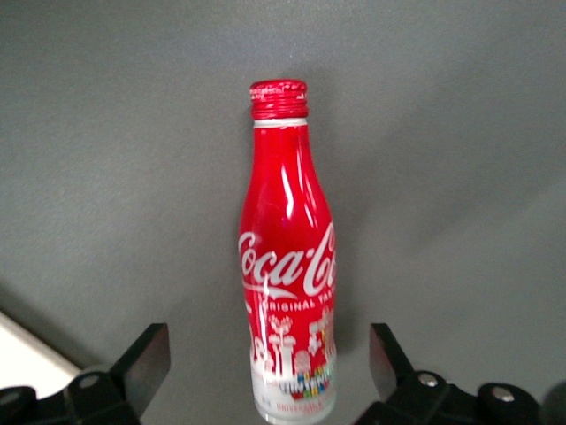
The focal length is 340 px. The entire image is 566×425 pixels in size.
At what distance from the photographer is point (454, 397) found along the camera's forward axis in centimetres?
9.2

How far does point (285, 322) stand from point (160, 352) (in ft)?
0.186

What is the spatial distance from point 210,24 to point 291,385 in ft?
0.620

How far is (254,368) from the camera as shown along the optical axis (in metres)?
0.183

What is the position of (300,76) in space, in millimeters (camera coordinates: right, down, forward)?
(7, -73, 182)

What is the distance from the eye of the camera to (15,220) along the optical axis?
19.1 cm

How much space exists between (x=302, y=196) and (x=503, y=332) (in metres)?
0.184

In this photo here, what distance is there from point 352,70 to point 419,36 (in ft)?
0.131

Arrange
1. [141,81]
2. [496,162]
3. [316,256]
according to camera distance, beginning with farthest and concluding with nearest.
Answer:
[496,162]
[141,81]
[316,256]

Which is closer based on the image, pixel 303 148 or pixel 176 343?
pixel 303 148

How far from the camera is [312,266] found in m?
0.155

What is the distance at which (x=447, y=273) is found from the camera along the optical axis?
0.217 metres

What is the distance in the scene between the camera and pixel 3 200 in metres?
0.188

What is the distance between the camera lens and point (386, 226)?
0.676ft

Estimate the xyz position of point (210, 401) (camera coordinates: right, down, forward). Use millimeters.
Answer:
(-51, 127, 229)

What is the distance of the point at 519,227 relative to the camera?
21.2 centimetres

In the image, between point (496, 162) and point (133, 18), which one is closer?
point (133, 18)

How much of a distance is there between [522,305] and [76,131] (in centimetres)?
29.4

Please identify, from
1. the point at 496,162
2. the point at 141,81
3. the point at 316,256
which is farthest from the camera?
the point at 496,162

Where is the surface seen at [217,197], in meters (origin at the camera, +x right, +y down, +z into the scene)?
(-0.039, -0.009, 0.195)

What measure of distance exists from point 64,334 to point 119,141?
12.7cm

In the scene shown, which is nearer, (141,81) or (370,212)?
(141,81)

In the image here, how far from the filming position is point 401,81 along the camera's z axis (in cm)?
18.6
